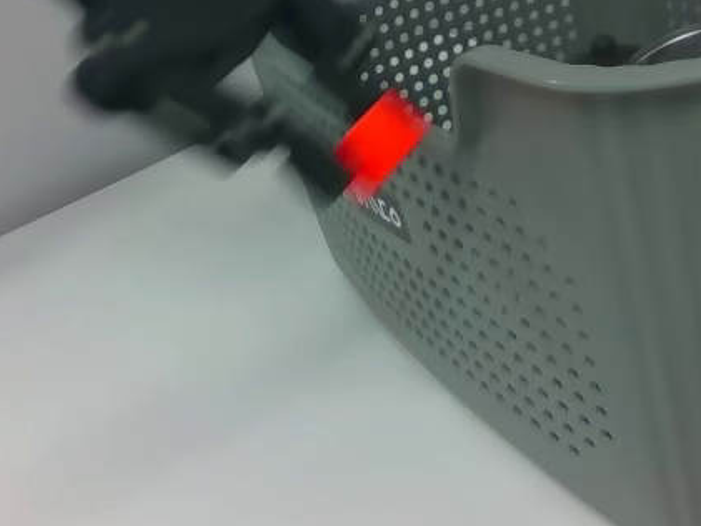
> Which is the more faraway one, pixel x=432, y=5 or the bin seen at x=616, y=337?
pixel x=432, y=5
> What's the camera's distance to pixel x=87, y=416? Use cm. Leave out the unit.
52.1
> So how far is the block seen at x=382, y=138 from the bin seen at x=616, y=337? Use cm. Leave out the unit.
9.6
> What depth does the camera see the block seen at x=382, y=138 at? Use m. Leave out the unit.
0.324
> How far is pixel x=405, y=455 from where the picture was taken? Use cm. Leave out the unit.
42.8
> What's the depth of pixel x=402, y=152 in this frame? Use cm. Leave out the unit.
32.6
